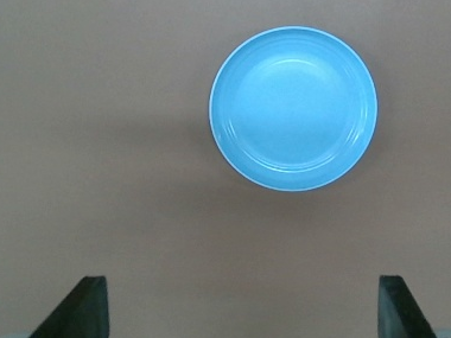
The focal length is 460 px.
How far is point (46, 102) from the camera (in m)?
0.561
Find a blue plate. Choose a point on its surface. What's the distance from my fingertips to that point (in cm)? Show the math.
Where the fingertips would meet: pixel (244, 285), depth ≈ 16.4 cm
Blue plate: pixel (294, 100), depth ≈ 55.9 cm
Forward = object depth - fingertip depth = 55.9 - 16.4 = 39.5 cm
Right of the fingertips ≈ 3.7 cm
Down from the fingertips ≈ -7.6 cm
Distance = √(forward² + right² + down²) = √(39.5² + 3.7² + (-7.6)²) = 40.4 cm
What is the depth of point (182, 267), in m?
0.599
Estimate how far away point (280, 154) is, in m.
0.567
